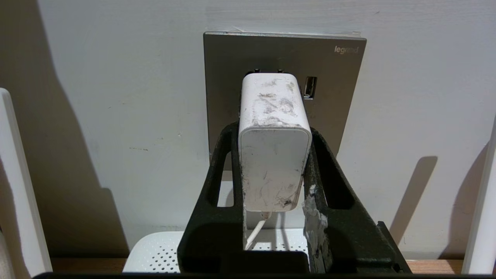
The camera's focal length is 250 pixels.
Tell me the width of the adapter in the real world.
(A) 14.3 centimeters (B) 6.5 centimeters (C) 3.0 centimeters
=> C
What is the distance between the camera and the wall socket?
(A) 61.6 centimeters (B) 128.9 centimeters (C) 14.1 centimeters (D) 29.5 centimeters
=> C
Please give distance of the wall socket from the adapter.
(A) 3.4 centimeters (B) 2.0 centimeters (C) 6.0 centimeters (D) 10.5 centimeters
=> C
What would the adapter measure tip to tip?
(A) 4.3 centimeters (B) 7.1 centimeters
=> B
